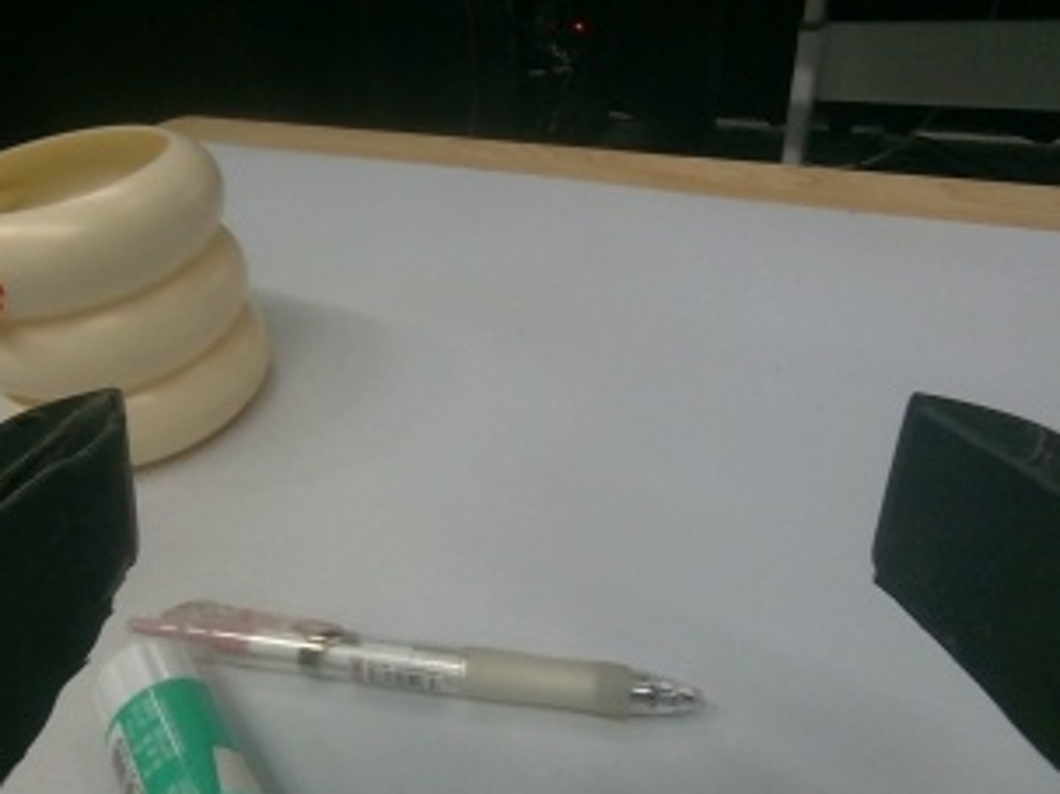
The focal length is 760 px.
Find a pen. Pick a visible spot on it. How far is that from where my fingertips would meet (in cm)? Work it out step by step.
Where the fingertips would meet: at (485, 421), depth ≈ 11.2 cm
Pen: at (421, 662), depth ≈ 18.5 cm
Ahead = object depth - fingertip depth = 18.5 - 11.2 = 7.3 cm
Right of the fingertips ≈ -1.0 cm
Down from the fingertips ≈ 6.3 cm
Distance = √(ahead² + right² + down²) = √(7.3² + (-1.0)² + 6.3²) = 9.7 cm
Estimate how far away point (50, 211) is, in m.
0.222
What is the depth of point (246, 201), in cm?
47.6
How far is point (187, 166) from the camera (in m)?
0.247
